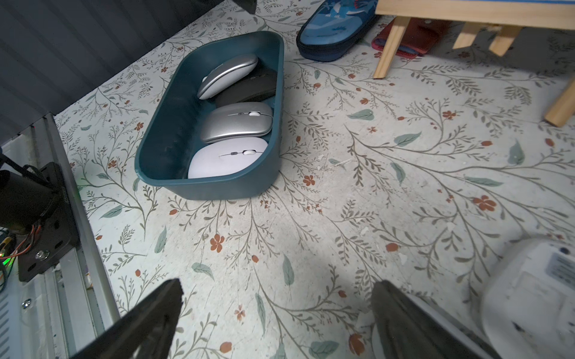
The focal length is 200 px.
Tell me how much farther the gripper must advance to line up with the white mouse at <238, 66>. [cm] 26.2
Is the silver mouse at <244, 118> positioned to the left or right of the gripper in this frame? left
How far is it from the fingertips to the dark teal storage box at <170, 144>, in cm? 24.4
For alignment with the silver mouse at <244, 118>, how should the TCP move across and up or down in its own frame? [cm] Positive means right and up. -4.8, 3.2
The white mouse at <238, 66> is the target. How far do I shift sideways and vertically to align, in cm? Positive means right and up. -6.0, 9.0
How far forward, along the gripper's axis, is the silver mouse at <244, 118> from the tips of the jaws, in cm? 21.0
